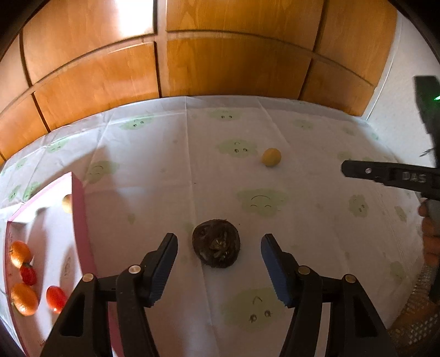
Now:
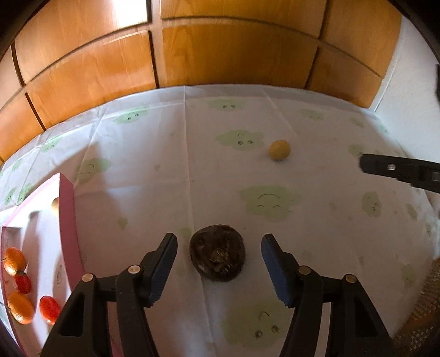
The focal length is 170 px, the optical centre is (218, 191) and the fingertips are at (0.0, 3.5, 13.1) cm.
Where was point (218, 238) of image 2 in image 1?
[217, 230]
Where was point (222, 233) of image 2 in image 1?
[220, 225]
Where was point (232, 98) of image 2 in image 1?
[230, 109]
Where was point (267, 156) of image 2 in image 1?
[260, 163]
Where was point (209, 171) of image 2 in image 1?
[209, 175]
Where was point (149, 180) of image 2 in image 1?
[155, 181]
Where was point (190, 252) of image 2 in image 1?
[193, 242]
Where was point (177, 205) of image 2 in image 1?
[180, 203]
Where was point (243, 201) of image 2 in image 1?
[239, 201]
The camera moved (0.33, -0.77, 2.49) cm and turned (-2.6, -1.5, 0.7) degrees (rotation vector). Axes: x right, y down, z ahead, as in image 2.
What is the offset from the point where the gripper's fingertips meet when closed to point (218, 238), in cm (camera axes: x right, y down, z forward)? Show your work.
Match in image 1: (217, 230)
Lens distortion: small
Corrected for the turn = (217, 230) rotated by (2.6, 1.5, -0.7) degrees = (222, 222)
Parallax in y = 222 − 238 = -16 px
Pixels from centre = 222 − 191 = 31 px
Depth = (focal length × move down − pixels from centre × move ahead) / parallax = (170 × (-0.77) − 31 × 2.49) / (-16) = (-130.9 − 77.19) / (-16) = -208.09 / (-16) = 13.0 cm
Right of the camera = (x − centre x) × depth / focal length = (218 − 218) × 13.0 / 170 = 0.0 cm
Down from the camera = (y − centre y) × depth / focal length = (238 − 191) × 13.0 / 170 = 3.6 cm
Offset = (right, down, depth) − fingertips = (0.0, 3.6, 13.0) − (0.0, 3.5, 13.1) = (0.0, 0.1, -0.1) cm
Between the fingers? yes
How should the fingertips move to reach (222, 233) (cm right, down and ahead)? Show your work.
Match in image 1: (220, 225)
Lens distortion: small
Corrected for the turn = (220, 225) rotated by (2.6, 1.5, -0.7) degrees = (225, 217)
Parallax in y = 217 − 233 = -16 px
Pixels from centre = 217 − 191 = 26 px
Depth = (focal length × move down − pixels from centre × move ahead) / parallax = (170 × (-0.77) − 26 × 2.49) / (-16) = (-130.9 − 64.74) / (-16) = -195.64 / (-16) = 12.2 cm
Right of the camera = (x − centre x) × depth / focal length = (222 − 218) × 12.2 / 170 = 0.3 cm
Down from the camera = (y − centre y) × depth / focal length = (233 − 191) × 12.2 / 170 = 3.0 cm
Offset = (right, down, depth) − fingertips = (0.3, 3.0, 12.2) − (0.0, 3.5, 13.1) = (0.3, -0.5, -0.9) cm
Between the fingers? yes
